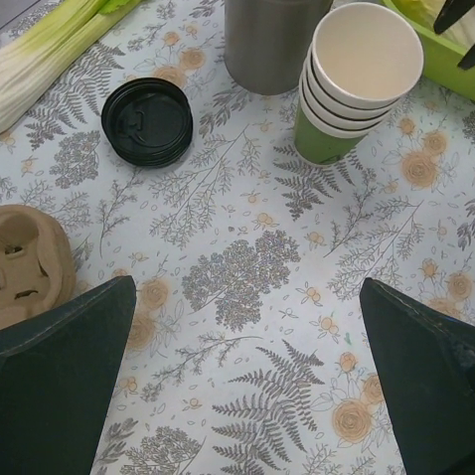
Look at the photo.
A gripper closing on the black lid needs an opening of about 9.3 cm.
